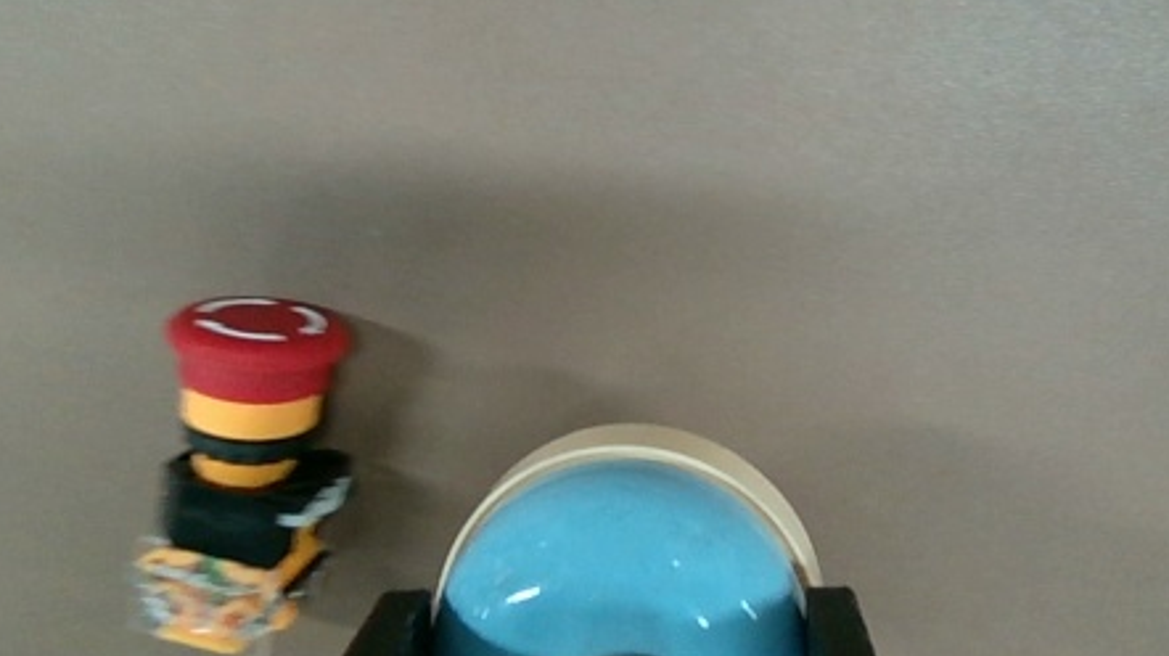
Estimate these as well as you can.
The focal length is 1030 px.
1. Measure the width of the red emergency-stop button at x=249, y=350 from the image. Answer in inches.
I'd estimate 1.4 in.
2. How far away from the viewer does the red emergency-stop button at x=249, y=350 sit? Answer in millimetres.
Close to 219 mm.
